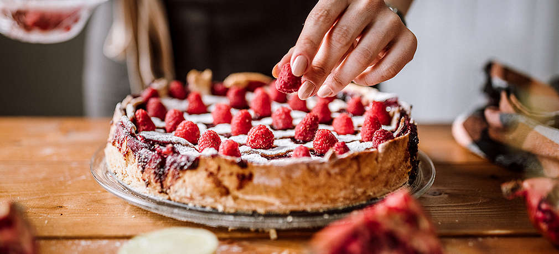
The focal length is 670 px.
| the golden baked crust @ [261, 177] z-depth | 55 cm |
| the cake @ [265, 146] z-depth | 63 cm |
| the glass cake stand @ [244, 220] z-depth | 53 cm |
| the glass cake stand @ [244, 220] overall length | 27 cm |
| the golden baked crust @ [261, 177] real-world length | 24 cm |
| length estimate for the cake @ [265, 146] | 28 cm |
